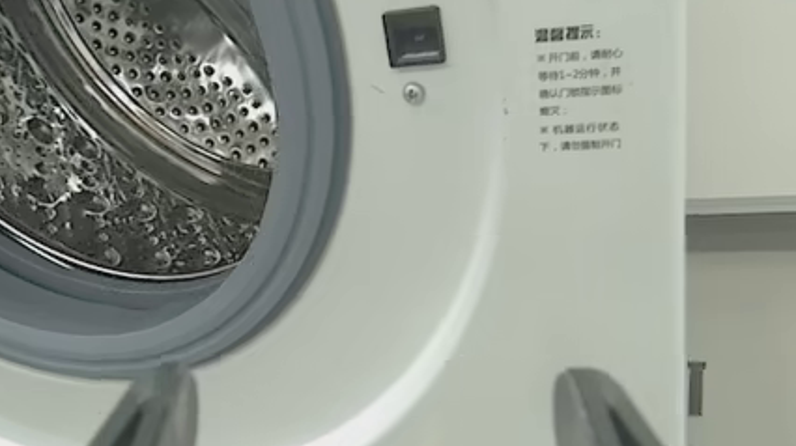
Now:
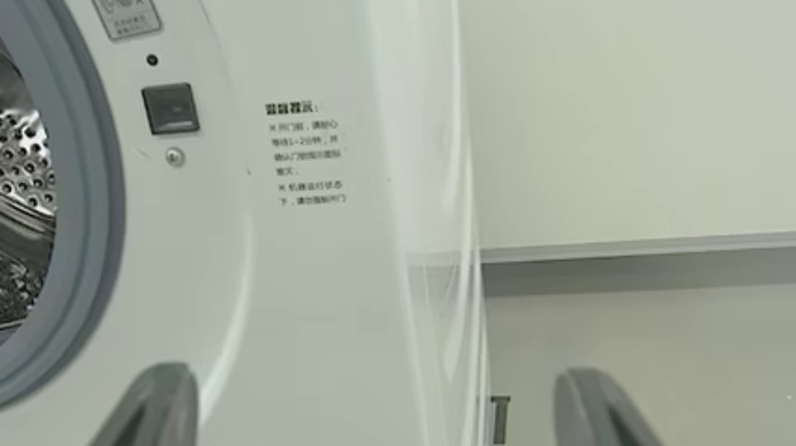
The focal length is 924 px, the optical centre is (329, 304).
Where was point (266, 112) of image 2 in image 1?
[534, 40]
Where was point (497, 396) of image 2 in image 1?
[694, 362]
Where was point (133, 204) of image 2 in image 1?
[361, 145]
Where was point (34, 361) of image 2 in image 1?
[243, 313]
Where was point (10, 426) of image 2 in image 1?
[207, 383]
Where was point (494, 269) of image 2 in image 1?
[698, 222]
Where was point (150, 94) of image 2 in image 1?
[391, 19]
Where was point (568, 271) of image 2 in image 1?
[767, 226]
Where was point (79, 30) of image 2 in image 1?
out of view
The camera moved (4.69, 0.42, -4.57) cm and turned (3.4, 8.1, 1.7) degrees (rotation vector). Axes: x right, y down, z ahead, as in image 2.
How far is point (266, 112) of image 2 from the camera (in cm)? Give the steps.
Match in image 1: (534, 40)
Lens distortion: small
With the camera's turn undone = (534, 40) rotated by (-3.4, -8.1, -1.7) degrees = (391, 99)
Disparity in x = 391 − 266 = 125 px
Pixels from centre = 391 − 329 = 62 px
Depth = (focal length × move right − pixels from centre × move ahead) / disparity = (924 × 4.69 − 62 × (-4.57)) / 125 = (4333.56 − (-283.34)) / 125 = 4616.9 / 125 = 36.9 cm
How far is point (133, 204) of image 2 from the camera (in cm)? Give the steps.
Match in image 1: (361, 145)
Lens distortion: small
With the camera's turn undone = (361, 145) rotated by (-3.4, -8.1, -1.7) degrees = (226, 201)
Disparity in x = 226 − 133 = 93 px
Pixels from centre = 226 − 329 = -103 px
Depth = (focal length × move right − pixels from centre × move ahead) / disparity = (924 × 4.69 − (-103) × (-4.57)) / 93 = (4333.56 − 470.71) / 93 = 3862.85 / 93 = 41.5 cm
